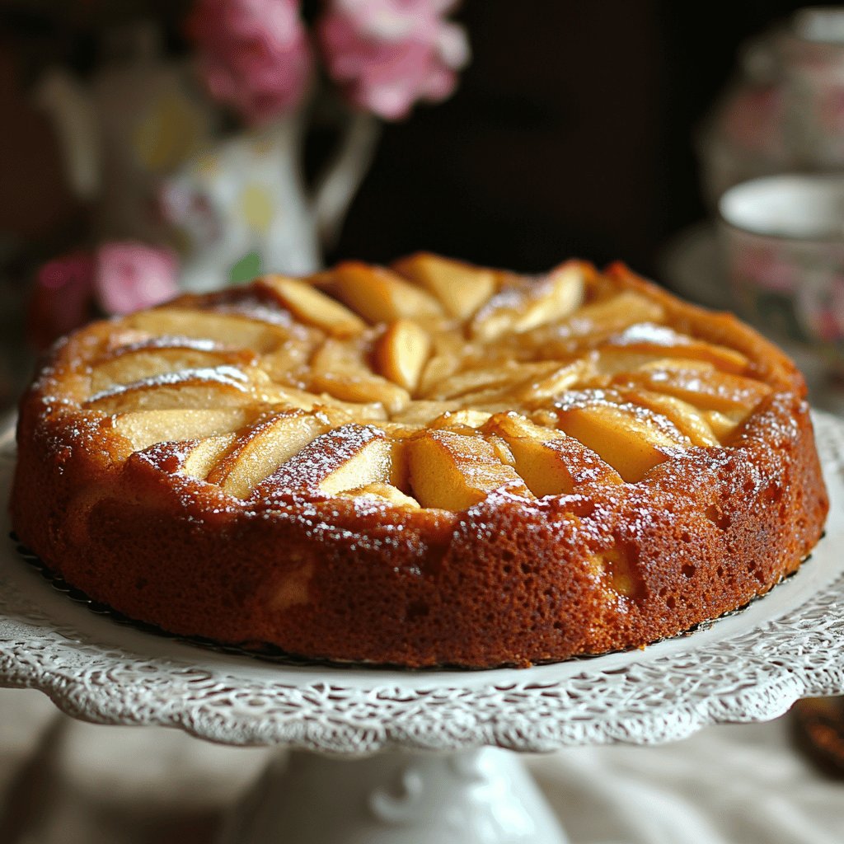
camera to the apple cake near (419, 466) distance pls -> around 54.5 cm
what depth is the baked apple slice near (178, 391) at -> around 58.4 cm
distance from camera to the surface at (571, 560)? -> around 52.2 cm
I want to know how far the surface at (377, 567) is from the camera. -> around 51.7 cm
